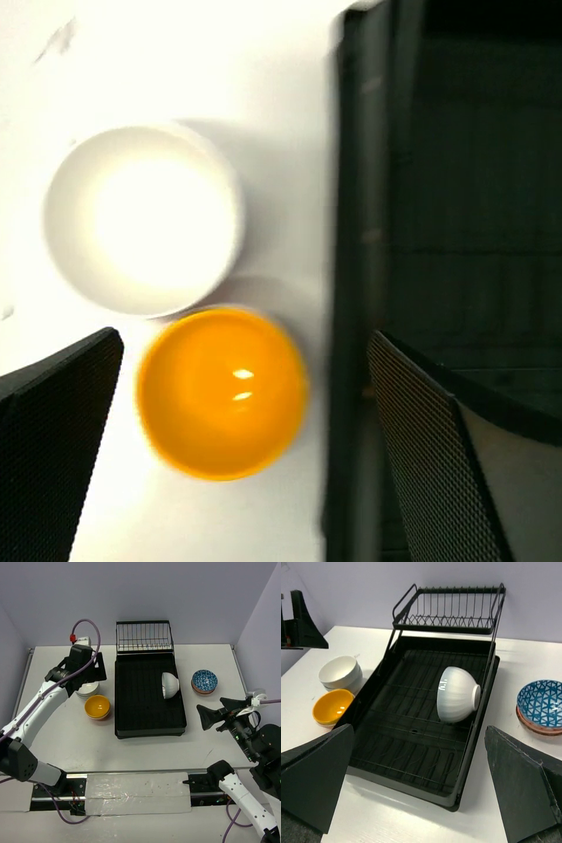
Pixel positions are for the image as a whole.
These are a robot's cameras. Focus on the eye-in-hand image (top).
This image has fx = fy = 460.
[request] dist the dish rack at pixel [474, 234] to the orange bowl at pixel [221, 392]? Roughly is fine.
[reply] approx. 0.23 metres
[request] Please work out how wide the orange bowl at pixel [221, 392] is. Roughly is fine.
[reply] approx. 0.11 metres
[request] What's the distance to the dish rack at pixel [474, 234] from the camera position? Roughly is fine.
[reply] approx. 0.36 metres
[request] Estimate depth: the white bowl at pixel [144, 219]. Roughly is fine.
[reply] approx. 0.36 metres
